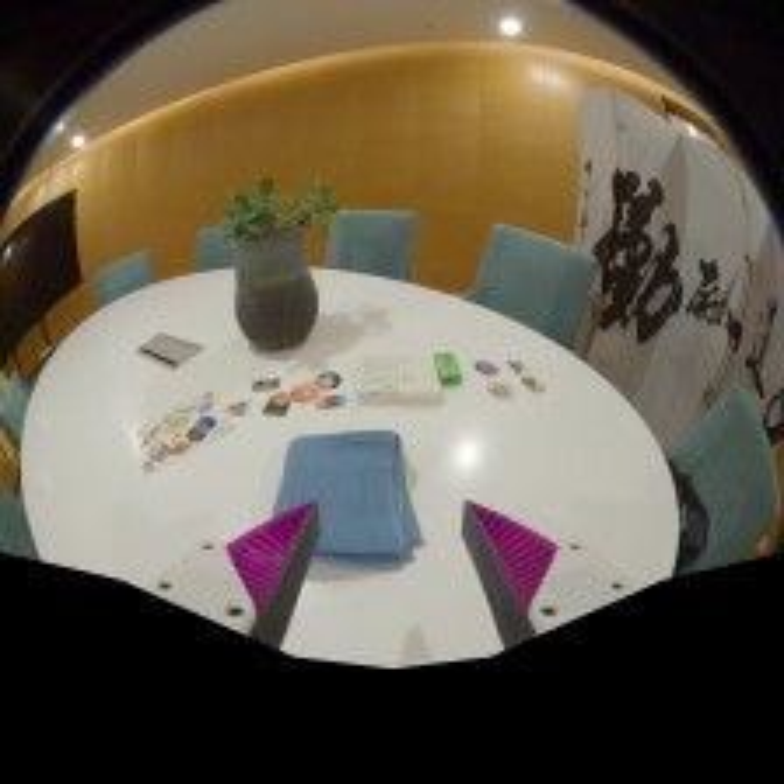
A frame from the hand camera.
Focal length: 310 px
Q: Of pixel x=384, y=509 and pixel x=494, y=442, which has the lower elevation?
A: Pixel x=494, y=442
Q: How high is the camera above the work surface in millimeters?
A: 365 mm
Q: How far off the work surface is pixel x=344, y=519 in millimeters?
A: 30 mm
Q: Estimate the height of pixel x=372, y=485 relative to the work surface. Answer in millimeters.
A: 34 mm
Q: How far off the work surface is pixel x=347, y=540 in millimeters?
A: 28 mm
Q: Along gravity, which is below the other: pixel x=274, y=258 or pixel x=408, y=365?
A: Pixel x=408, y=365
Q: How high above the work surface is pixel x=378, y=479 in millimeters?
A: 36 mm
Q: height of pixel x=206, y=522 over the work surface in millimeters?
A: 0 mm
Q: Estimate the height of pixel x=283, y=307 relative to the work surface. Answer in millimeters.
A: 118 mm
